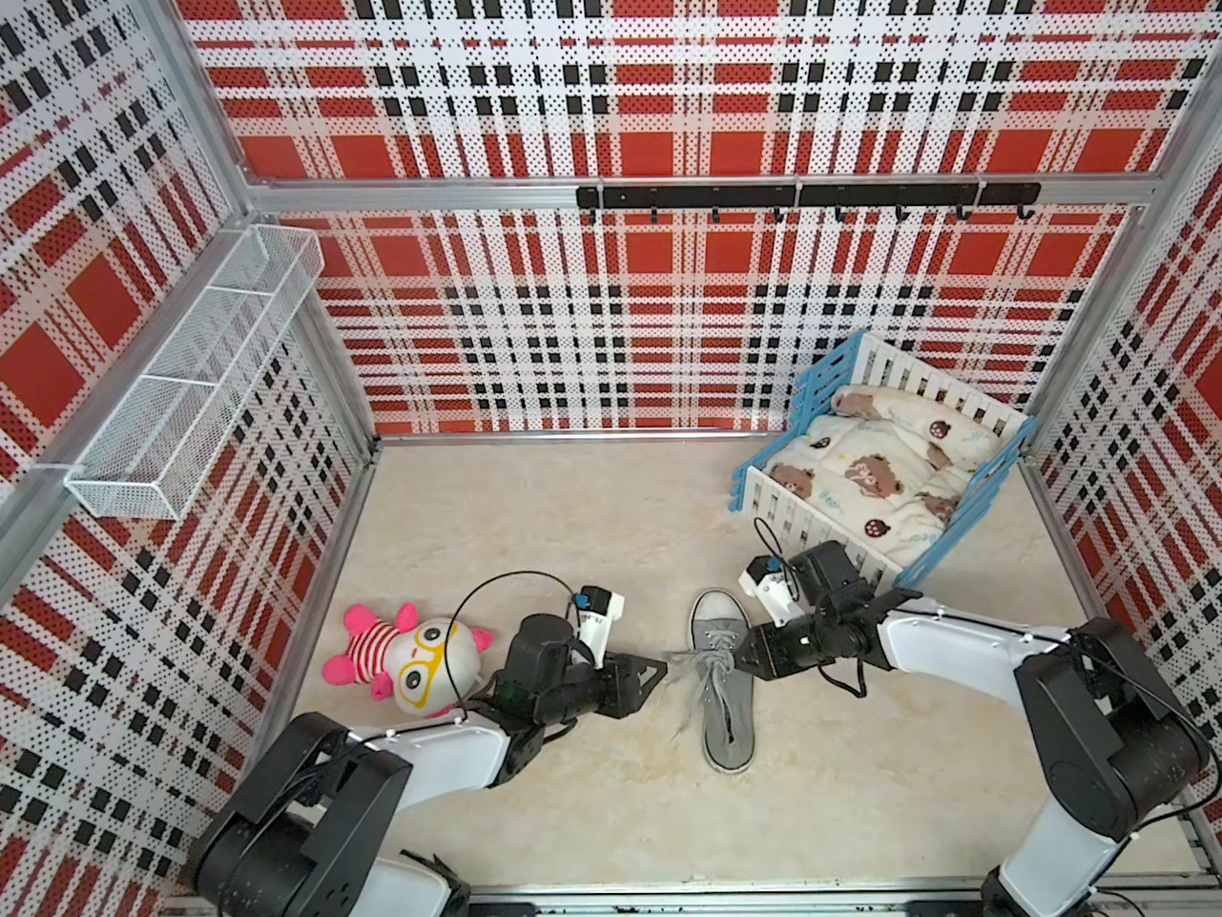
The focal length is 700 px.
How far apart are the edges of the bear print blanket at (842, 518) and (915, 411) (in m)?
0.21
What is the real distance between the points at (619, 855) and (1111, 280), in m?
1.02
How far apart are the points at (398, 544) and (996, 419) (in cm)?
91.8
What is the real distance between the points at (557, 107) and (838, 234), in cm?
41.5
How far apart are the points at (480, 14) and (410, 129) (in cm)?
16.5
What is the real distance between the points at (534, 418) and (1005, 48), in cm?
87.6
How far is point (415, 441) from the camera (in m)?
1.29
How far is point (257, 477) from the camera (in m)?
0.96
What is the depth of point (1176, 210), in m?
0.91
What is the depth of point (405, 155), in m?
0.89
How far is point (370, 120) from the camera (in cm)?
86.0
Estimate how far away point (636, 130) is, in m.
0.87
